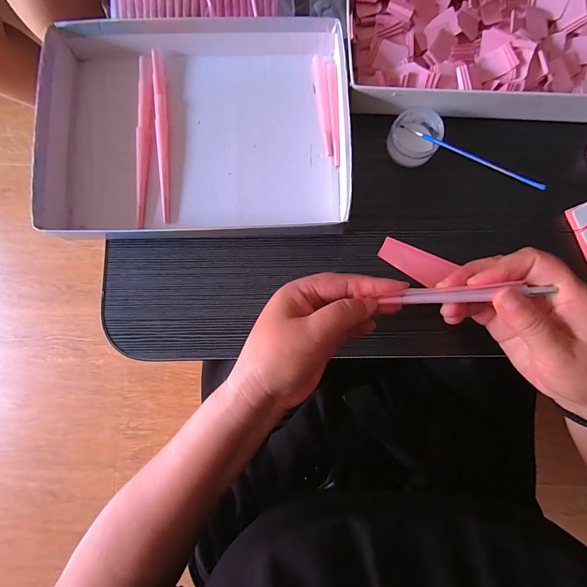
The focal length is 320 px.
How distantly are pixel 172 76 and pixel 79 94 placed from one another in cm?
10.3

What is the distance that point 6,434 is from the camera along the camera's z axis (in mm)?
874

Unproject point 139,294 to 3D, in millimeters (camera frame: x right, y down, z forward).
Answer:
(-157, 0, 333)

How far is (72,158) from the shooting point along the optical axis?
340 mm

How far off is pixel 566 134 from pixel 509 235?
0.124 meters

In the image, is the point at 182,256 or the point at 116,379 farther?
the point at 116,379

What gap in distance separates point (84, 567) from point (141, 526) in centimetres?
5.2

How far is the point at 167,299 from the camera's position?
0.333 m

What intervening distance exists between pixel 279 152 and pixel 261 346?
223 millimetres

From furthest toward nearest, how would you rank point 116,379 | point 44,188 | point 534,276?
point 116,379
point 44,188
point 534,276

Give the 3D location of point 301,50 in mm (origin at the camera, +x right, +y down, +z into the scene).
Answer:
(9, -267, 340)

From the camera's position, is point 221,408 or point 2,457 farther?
point 2,457

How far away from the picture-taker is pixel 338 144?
13.05 inches

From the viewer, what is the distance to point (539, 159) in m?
0.324

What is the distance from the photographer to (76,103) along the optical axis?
345 mm

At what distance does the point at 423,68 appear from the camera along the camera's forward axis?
310 mm

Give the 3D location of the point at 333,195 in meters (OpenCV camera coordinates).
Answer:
(0.043, -0.105, 0.331)

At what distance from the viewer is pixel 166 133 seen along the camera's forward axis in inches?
13.30

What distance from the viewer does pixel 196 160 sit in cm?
34.0

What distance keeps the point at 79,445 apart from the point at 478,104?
106.8 centimetres

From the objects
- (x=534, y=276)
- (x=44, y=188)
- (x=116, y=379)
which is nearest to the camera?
(x=534, y=276)

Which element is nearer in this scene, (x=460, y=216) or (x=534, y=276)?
(x=534, y=276)

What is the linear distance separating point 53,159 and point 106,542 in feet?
1.113
